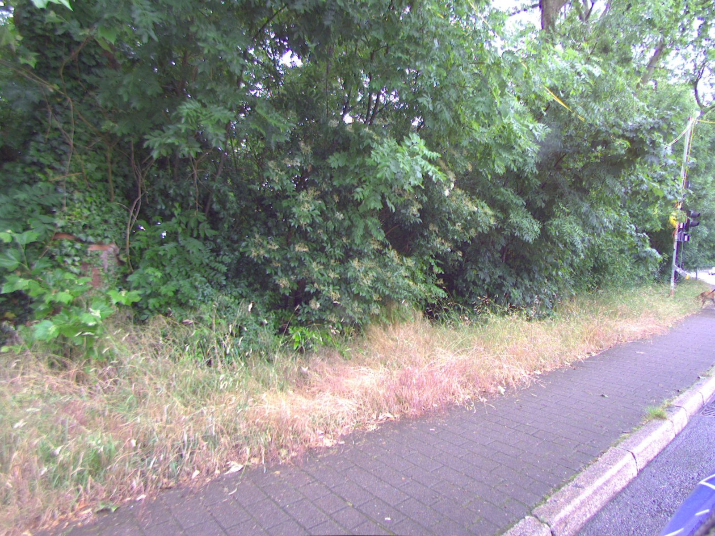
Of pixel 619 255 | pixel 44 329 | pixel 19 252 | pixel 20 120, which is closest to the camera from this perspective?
pixel 44 329

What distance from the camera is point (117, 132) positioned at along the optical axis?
3989 mm

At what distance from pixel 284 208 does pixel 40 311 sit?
7.16ft

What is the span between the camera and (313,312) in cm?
496

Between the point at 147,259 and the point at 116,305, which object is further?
the point at 147,259

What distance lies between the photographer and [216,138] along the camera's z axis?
3.70 m

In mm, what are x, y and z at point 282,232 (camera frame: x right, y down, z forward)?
(-832, -385, 4899)

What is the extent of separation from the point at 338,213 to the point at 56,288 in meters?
2.69

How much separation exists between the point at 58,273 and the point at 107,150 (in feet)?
3.78

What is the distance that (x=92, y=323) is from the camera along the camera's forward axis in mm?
3153

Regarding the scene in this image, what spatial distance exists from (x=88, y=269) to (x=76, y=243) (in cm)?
23

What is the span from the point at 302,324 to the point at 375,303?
95 centimetres

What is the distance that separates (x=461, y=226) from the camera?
7063mm

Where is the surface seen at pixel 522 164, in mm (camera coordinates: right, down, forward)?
(2528, -1530, 6782)

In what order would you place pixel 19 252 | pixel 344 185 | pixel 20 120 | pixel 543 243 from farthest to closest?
pixel 543 243, pixel 344 185, pixel 20 120, pixel 19 252

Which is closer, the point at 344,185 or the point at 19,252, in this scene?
the point at 19,252

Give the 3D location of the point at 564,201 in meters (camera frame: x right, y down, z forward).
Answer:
(3.43, -1.06, 7.36)

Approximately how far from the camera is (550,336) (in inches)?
257

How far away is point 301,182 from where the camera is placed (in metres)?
5.10

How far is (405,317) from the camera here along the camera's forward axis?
20.4ft

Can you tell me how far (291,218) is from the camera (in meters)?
4.01

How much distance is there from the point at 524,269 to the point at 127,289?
7.48 meters

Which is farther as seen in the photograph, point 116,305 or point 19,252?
point 116,305
